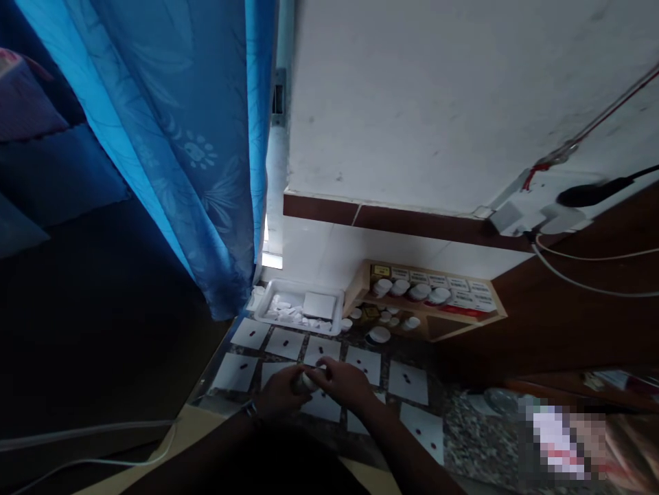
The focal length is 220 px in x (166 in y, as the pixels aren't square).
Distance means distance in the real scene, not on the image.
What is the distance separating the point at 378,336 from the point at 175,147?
28.95 inches

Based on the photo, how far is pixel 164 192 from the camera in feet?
1.177

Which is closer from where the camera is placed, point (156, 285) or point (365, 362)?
point (365, 362)

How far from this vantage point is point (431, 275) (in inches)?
23.34

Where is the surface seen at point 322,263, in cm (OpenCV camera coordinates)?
(-2.6, 6.3, 66.3)

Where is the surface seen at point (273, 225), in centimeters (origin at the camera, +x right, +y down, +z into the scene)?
(-17.1, -9.1, 64.1)

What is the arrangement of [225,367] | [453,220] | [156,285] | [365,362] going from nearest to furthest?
[453,220] < [225,367] < [365,362] < [156,285]

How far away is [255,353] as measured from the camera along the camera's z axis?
24.31 inches

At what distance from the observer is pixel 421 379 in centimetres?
66.3

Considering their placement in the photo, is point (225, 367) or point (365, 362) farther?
point (365, 362)

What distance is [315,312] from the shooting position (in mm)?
733

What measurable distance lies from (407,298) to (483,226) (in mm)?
270

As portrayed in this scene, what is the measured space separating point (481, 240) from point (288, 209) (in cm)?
70.5

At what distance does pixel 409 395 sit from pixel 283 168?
32.11 inches

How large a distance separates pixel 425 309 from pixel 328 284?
0.277 meters

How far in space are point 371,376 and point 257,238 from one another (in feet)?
1.946

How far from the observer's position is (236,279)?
764 millimetres

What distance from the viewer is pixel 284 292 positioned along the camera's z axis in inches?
30.98

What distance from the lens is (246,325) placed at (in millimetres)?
675

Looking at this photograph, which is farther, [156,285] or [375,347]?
[156,285]

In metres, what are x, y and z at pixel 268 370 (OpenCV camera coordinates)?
(-0.169, 0.451, 0.583)

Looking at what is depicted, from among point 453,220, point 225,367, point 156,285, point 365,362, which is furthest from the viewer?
point 156,285

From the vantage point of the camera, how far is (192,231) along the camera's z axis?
0.458 metres
